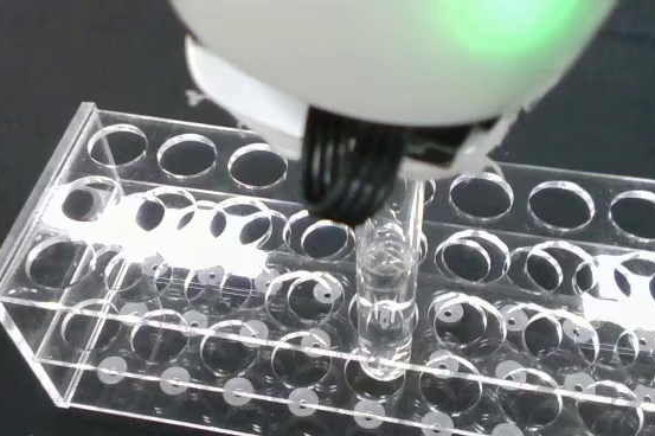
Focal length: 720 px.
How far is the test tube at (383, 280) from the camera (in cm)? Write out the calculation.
Real span ≈ 1.6 cm
Edge pixels: (357, 279), (415, 282)
Apparent span = √((415 - 357)² + (282 - 279)²) = 58 px
Distance = focal length × real span / apparent span = 720 × 1.6 / 58 = 19.9 cm
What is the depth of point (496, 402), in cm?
24.8
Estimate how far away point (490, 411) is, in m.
0.247
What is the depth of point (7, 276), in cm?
21.4
